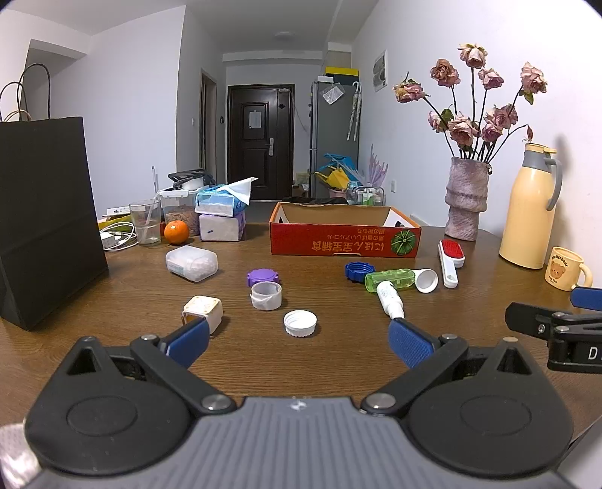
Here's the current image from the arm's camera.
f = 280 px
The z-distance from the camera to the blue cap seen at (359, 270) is 19.8 inches.
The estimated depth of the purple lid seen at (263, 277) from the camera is 18.0 inches.
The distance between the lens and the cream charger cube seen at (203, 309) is 13.2 inches.
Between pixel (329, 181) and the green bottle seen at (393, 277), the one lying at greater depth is pixel (329, 181).
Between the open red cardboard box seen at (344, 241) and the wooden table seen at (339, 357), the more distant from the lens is the open red cardboard box.
